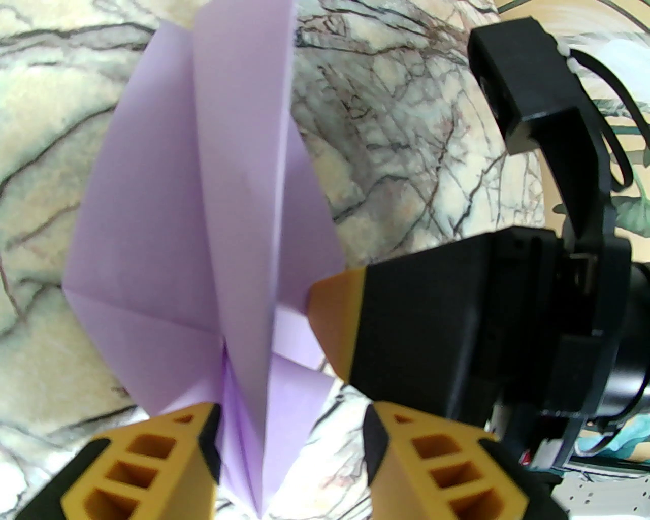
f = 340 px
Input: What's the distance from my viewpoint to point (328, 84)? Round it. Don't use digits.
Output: Fourteen centimetres
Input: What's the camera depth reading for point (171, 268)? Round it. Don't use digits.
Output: Ten centimetres
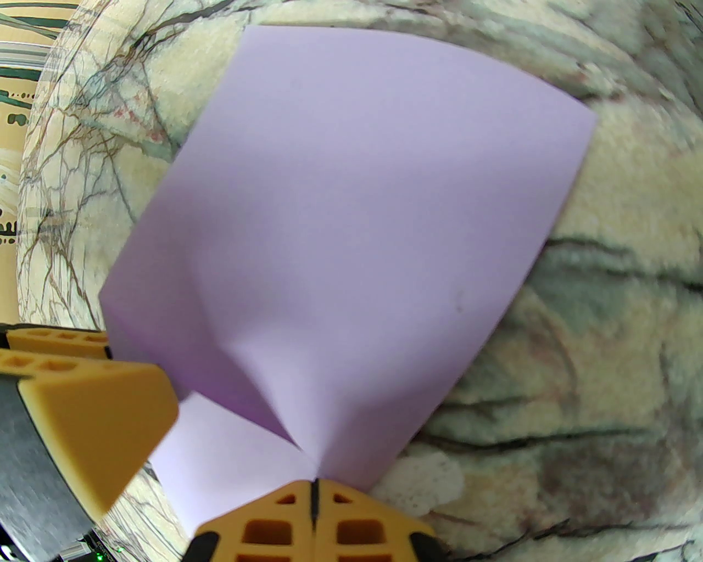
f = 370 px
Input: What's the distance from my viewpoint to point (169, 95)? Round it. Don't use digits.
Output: Twelve centimetres
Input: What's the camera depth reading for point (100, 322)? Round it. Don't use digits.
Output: Eighteen centimetres
